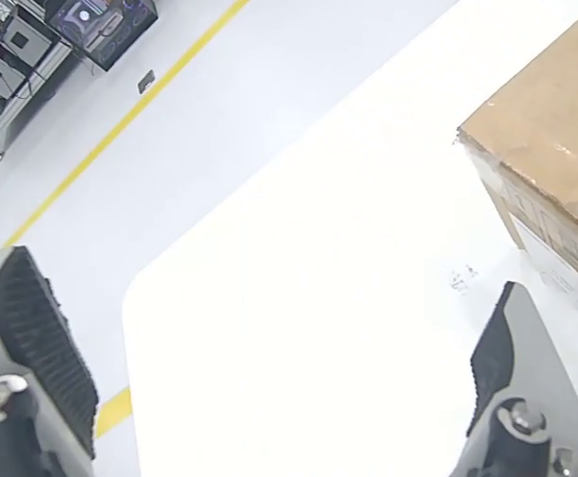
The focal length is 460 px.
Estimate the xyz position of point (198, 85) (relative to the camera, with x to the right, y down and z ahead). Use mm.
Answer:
(-408, -684, 2059)

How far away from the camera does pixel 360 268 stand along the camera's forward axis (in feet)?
1.46

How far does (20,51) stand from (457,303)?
3436 millimetres

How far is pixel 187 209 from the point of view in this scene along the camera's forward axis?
1.71m

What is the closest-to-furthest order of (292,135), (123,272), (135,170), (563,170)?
(563,170) < (292,135) < (123,272) < (135,170)

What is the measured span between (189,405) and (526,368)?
45.9 cm

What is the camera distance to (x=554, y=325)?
331 millimetres

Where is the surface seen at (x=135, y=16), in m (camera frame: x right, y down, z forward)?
(-0.893, -1.292, 2.649)

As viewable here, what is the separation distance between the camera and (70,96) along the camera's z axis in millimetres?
2950

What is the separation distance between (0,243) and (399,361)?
288.4cm

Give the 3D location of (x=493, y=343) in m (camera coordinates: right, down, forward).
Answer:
(0.050, 0.026, 0.110)

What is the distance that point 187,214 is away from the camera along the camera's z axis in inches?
66.95

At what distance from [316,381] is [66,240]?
2.06m

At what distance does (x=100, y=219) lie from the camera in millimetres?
2049

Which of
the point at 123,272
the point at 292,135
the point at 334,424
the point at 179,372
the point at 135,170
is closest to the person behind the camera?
the point at 334,424

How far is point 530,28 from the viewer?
0.45 meters

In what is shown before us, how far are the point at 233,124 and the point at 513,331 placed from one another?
68.88 inches

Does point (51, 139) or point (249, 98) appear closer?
point (249, 98)

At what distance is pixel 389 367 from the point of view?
0.39 m

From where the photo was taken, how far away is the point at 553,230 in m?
0.23

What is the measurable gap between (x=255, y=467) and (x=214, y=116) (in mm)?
1648

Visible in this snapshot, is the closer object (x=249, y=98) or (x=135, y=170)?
(x=249, y=98)

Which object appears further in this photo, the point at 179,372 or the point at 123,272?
the point at 123,272
